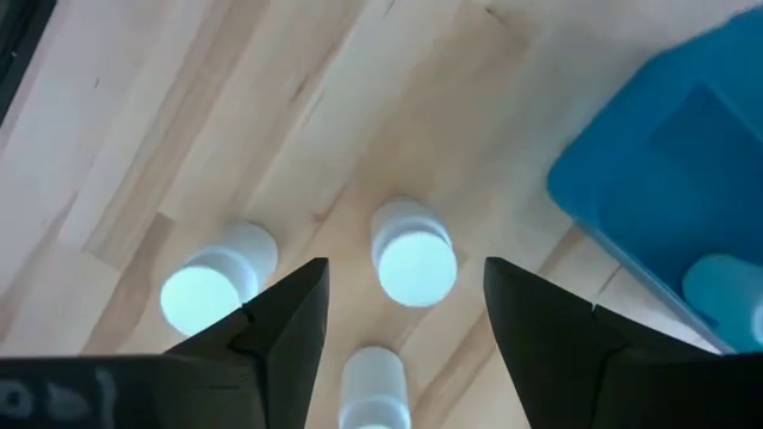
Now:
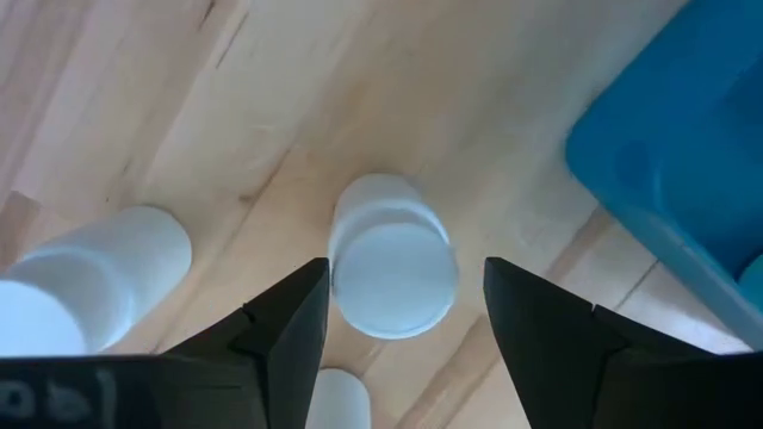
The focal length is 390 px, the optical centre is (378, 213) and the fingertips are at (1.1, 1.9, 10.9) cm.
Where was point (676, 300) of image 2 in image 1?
[638, 295]
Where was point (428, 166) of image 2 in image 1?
[443, 192]
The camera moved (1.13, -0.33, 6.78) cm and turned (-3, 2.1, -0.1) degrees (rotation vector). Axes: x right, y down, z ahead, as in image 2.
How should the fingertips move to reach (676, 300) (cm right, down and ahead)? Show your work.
In image 1: (638, 295)
Lens distortion: small
Corrected for the turn = (638, 295) rotated by (3, -2.1, 0.1) degrees = (615, 273)
Parallax in x = 615 − 676 = -61 px
Pixels from centre = 615 − 378 = 237 px
Depth = (focal length × move right − pixels from centre × move ahead) / parallax = (390 × 1.13 − 237 × 6.78) / (-61) = (440.7 − 1606.86) / (-61) = -1166.16 / (-61) = 19.1 cm
Right of the camera ≈ 14.8 cm
Down from the camera ≈ 4.4 cm
Offset = (right, down, depth) − fingertips = (14.8, 4.4, 19.1) − (1.1, 1.9, 10.9) = (13.7, 2.5, 8.2) cm
Between the fingers? no
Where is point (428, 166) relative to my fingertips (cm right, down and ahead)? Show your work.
In image 1: (443, 192)
Lens distortion: small
Corrected for the turn = (443, 192) rotated by (3, -2.1, 0.1) degrees = (429, 172)
Parallax in y = 172 − 166 = 6 px, too small to triangulate
Depth ≈ 16.8 cm
Right of the camera = (x − centre x) × depth / focal length = (428 − 378) × 16.8 / 390 = 2.2 cm
Down from the camera = (y − centre y) × depth / focal length = (166 − 213) × 16.8 / 390 = -2.0 cm
Offset = (right, down, depth) − fingertips = (2.2, -2.0, 16.8) − (1.1, 1.9, 10.9) = (1.1, -3.9, 5.9) cm
Between the fingers? no
